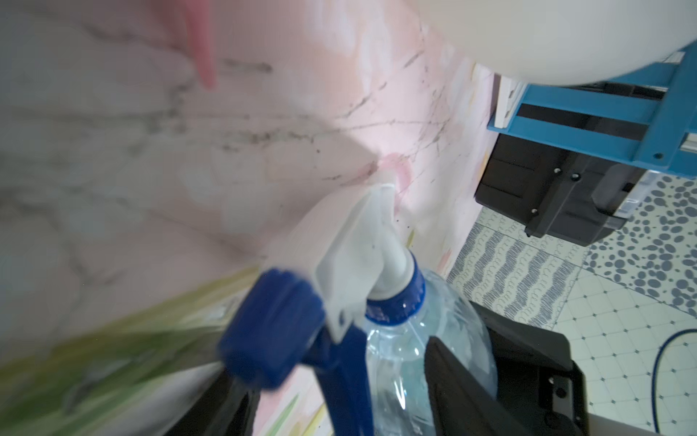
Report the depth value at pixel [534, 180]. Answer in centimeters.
Somewhere near 37 cm.
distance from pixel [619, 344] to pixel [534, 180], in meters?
Straight line: 0.52 m.
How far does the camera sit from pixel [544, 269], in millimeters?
Around 658 mm.
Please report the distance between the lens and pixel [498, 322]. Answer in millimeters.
That's 153 mm.
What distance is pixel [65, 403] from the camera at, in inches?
Depth: 2 in.
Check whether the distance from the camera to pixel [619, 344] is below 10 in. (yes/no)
no
